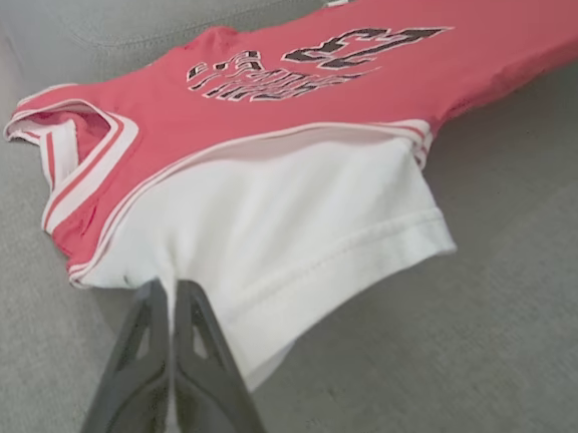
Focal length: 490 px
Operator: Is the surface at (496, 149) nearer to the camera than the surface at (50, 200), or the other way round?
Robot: the surface at (50, 200)
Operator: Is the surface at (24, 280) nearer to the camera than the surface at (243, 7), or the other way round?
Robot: the surface at (24, 280)
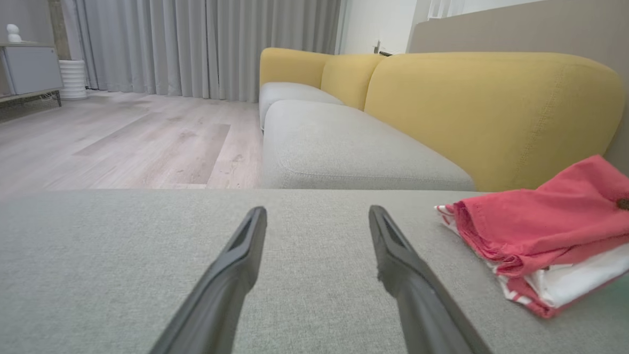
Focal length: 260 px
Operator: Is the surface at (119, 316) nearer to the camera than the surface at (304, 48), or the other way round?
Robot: the surface at (119, 316)
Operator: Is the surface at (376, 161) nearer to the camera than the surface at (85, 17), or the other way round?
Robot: the surface at (376, 161)
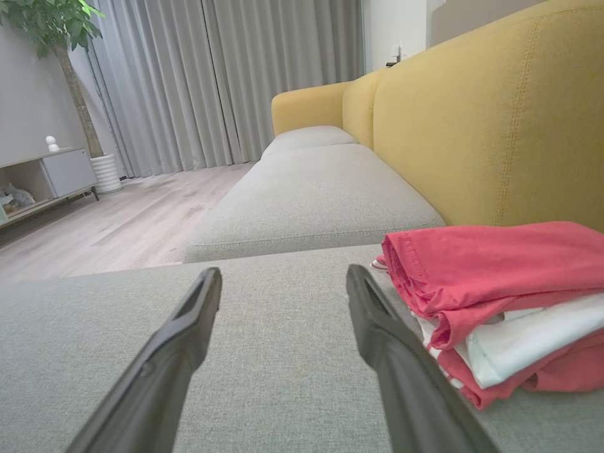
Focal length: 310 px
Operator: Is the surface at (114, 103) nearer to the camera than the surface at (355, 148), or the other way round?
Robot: the surface at (355, 148)
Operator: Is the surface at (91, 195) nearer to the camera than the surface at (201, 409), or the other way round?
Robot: the surface at (201, 409)
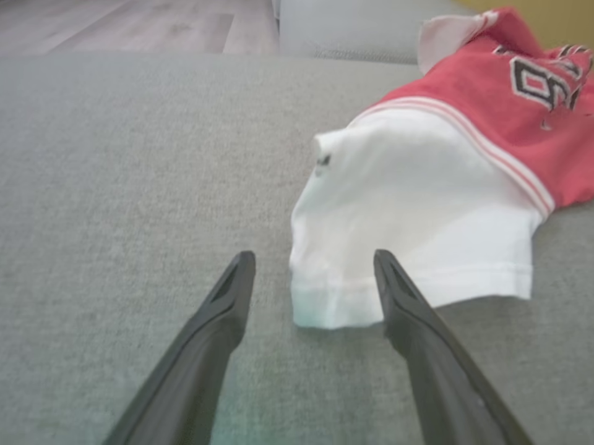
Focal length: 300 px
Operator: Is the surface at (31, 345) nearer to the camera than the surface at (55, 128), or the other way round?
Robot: the surface at (31, 345)
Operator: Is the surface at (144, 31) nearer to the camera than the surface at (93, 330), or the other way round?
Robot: the surface at (93, 330)
